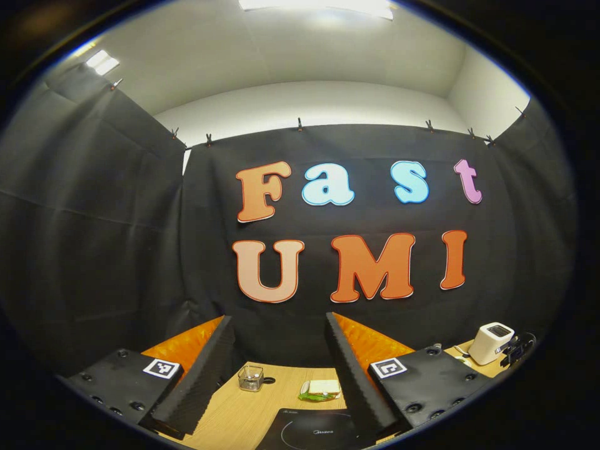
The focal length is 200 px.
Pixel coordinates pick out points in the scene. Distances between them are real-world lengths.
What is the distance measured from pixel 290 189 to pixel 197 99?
1.693 m

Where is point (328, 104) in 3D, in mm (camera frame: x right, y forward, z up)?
(251, 1235, 1041)

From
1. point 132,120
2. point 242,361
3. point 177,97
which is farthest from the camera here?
point 177,97

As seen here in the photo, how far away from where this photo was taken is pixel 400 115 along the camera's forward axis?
46.20 inches

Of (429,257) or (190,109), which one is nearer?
(429,257)

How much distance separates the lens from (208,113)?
4.292ft

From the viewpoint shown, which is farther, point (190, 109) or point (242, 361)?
point (190, 109)

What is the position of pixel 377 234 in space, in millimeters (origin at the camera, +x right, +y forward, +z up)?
(248, 594, -32)

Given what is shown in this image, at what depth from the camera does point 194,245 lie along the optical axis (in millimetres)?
696

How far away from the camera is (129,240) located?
46.9 centimetres

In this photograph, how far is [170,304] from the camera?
607 mm

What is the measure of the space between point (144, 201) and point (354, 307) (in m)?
0.855

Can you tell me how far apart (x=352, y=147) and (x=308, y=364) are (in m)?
0.988

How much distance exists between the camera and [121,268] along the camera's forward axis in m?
0.418

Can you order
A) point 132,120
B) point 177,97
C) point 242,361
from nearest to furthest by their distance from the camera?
point 132,120 < point 242,361 < point 177,97

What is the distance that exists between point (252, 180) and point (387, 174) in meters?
0.490

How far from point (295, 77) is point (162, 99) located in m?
1.293

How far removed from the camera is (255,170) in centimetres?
71.6

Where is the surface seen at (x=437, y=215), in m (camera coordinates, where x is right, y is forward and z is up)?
(0.486, 0.568, 0.038)

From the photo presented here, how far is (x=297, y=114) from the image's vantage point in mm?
1243

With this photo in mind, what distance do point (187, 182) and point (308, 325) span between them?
840 mm

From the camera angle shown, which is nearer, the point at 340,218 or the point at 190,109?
the point at 340,218

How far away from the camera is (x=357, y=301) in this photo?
59.2 cm
